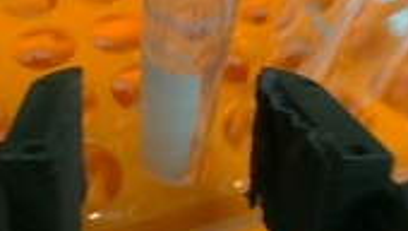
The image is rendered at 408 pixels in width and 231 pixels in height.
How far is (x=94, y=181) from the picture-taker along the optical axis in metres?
0.125

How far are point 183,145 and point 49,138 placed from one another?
4.1 centimetres

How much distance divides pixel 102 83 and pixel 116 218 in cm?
4.0

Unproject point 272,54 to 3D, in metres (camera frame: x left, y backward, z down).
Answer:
(-0.019, -0.155, -0.018)

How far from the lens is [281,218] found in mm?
91

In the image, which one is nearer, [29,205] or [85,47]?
[29,205]

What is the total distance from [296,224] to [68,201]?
3.6 cm

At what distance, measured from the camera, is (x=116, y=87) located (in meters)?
0.141

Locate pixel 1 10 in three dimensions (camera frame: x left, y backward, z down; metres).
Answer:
(0.062, -0.151, -0.032)

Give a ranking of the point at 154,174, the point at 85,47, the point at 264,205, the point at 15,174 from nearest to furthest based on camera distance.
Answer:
the point at 15,174 → the point at 264,205 → the point at 154,174 → the point at 85,47

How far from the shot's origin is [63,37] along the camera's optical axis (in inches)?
5.84

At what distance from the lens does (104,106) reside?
13.3 centimetres

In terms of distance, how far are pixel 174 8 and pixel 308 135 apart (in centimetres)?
2.8

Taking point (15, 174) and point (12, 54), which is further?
point (12, 54)

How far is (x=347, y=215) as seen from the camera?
78mm

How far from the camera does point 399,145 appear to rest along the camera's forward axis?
5.52 inches

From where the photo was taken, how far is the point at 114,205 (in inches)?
4.54
